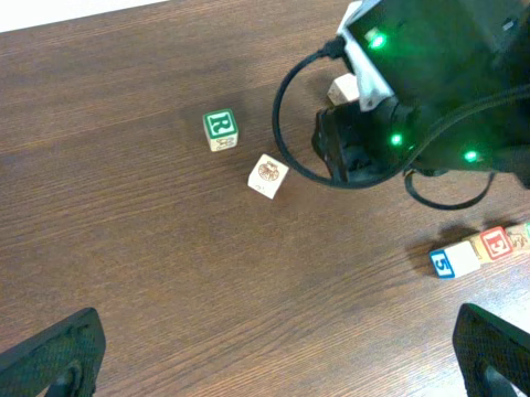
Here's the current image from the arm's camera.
1. how far left-right is the blue-topped pale cube seen at (455, 260) relative to the hand
Answer in millimetres.
175 to the right
2. How far do the fingertips need to slide left or right to match up with the green-bordered cube seen at (220, 122), in millimetres?
63 to the left
3. remaining end effector advance to the green-bordered cube seen at (220, 122), in millimetres?
293
4. What's the along-axis gap between the gripper tips and the blue-topped pale cube seen at (455, 260), in millimetres?
224
